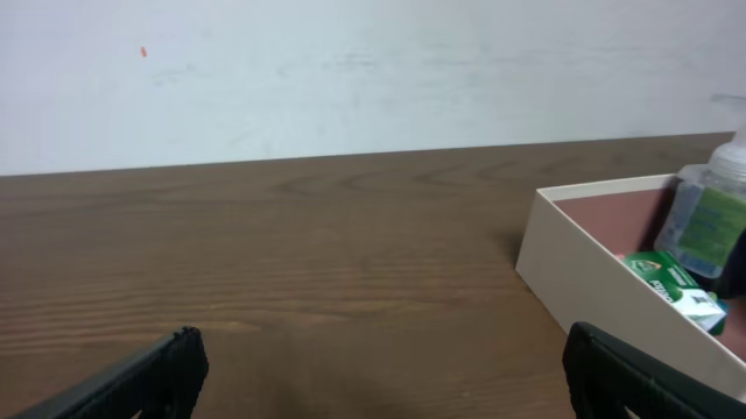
**Question:** how far ahead along the gripper direction is the bottle at (703, 238)
Use mm.
**Answer:** Moving straight along its axis, the tool tip reaches the level of the bottle at (703, 238) after 210 mm.

**Question:** How much space is there between your fingertips and the green packet at (654, 265) in mm?
**Answer:** Straight-line range from the fingertips to the green packet at (654, 265): 337 mm.

